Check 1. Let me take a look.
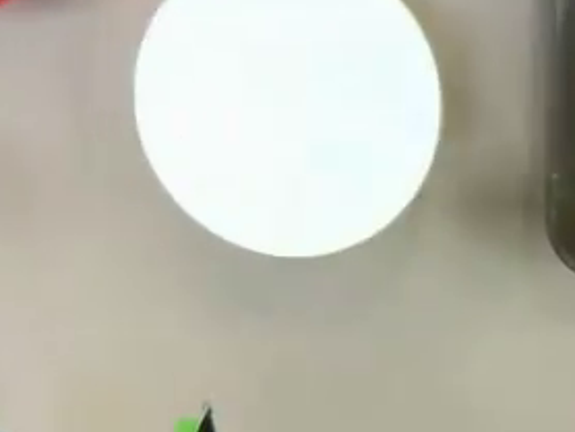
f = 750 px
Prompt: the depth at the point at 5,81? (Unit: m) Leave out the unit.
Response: 0.353

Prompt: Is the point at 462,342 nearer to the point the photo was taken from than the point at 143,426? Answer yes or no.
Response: Yes

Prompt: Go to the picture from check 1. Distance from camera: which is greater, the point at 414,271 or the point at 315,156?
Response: point at 414,271

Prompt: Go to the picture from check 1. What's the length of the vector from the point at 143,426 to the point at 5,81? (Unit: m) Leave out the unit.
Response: 0.196

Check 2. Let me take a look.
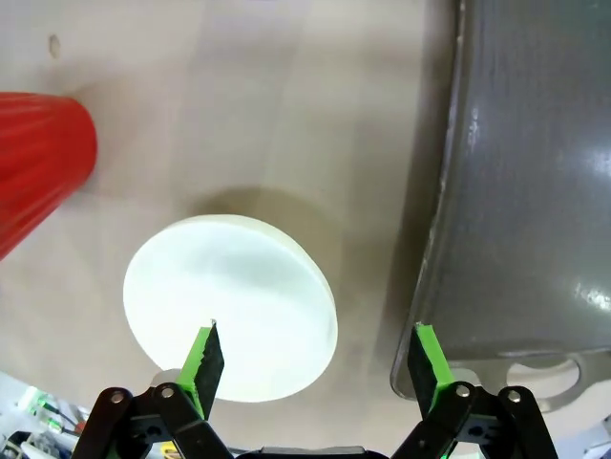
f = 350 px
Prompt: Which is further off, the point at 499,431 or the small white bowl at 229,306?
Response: small white bowl at 229,306

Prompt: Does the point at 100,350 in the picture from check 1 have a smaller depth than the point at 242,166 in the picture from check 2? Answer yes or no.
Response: No

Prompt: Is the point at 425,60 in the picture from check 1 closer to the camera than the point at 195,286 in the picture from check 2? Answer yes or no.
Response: No

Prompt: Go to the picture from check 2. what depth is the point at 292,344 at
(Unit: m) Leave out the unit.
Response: 0.166

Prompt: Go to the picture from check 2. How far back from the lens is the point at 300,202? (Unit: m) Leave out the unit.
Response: 0.190

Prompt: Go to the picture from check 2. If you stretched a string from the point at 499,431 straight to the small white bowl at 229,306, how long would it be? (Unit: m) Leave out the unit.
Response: 0.126

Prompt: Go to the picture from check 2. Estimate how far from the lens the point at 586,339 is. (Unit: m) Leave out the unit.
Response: 0.217

